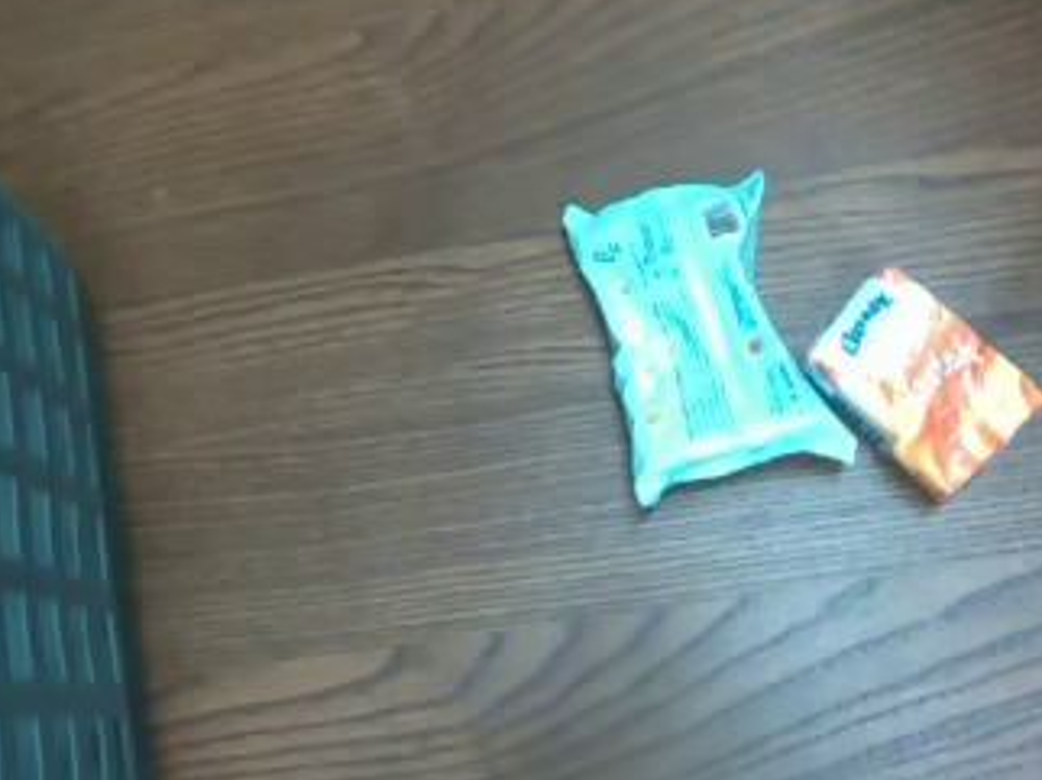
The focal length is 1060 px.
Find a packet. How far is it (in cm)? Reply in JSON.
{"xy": [723, 406], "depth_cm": 39.2}
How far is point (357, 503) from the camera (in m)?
0.429
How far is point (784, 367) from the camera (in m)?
0.390
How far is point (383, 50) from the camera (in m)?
0.503
